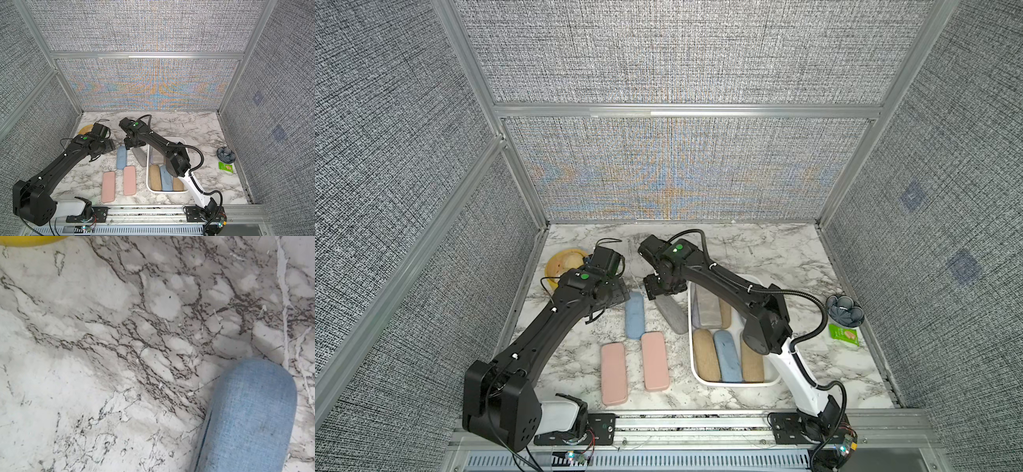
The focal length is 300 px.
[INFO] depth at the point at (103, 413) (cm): 22
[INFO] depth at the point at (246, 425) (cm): 20
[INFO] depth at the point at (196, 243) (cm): 24
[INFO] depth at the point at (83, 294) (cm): 23
